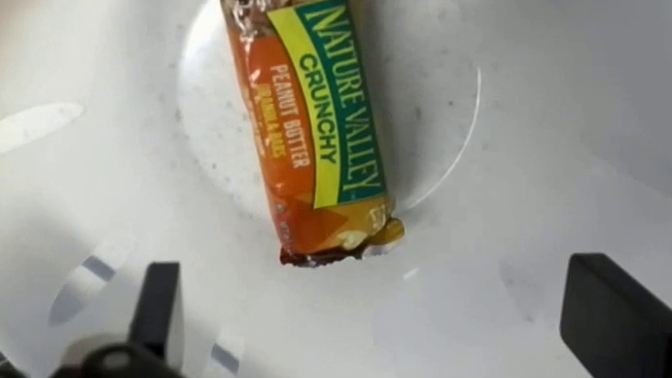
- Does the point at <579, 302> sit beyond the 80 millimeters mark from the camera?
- yes
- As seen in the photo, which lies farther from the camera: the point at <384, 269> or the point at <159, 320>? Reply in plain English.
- It would be the point at <384, 269>.
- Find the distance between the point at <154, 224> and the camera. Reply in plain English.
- Maybe 256 millimeters.
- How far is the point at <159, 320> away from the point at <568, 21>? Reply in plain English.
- Approximately 161 millimeters.
